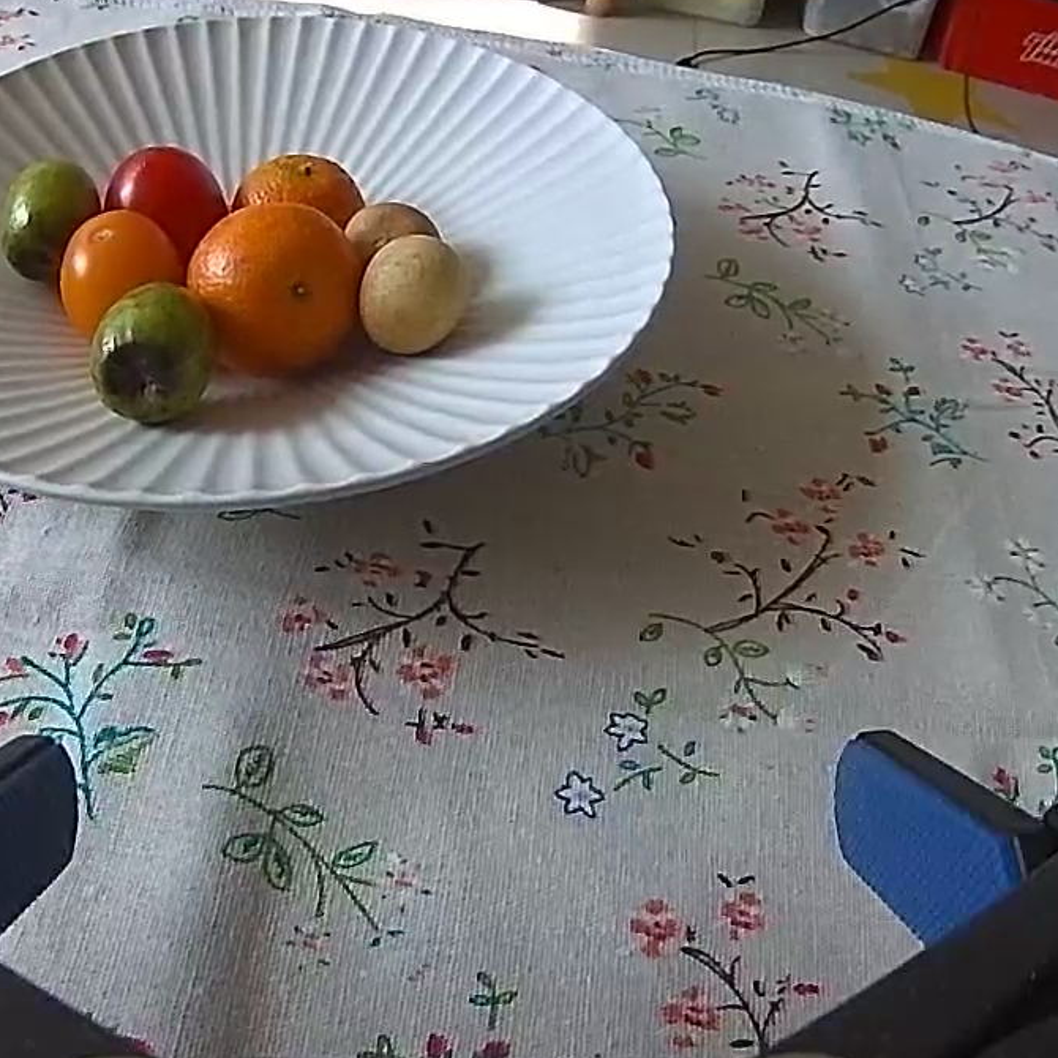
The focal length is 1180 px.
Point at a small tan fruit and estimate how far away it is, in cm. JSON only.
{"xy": [416, 283], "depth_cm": 25.8}
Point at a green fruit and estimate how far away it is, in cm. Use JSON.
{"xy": [152, 356], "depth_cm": 23.6}
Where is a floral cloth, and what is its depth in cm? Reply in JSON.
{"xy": [978, 447], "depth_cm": 29.8}
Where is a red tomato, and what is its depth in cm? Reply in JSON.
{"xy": [161, 183], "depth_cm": 28.2}
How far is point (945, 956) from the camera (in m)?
0.067
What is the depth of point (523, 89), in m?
0.325
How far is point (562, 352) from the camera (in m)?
0.248
